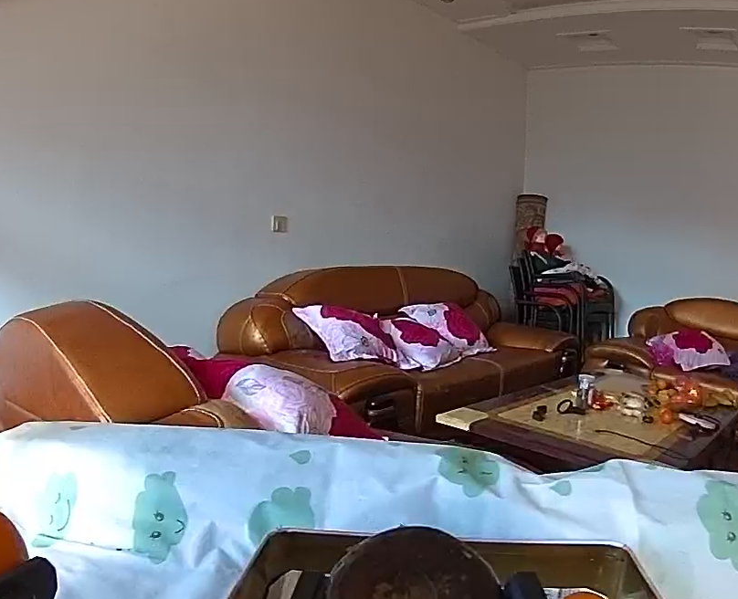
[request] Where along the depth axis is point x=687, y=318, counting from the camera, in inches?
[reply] about 138.7 in
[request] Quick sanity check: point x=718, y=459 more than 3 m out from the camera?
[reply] no
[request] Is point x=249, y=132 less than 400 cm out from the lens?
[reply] yes
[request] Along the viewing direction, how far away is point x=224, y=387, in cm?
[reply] about 146.9 cm
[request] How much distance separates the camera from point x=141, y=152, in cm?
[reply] about 244.4 cm
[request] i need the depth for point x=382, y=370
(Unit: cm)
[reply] about 236.9 cm
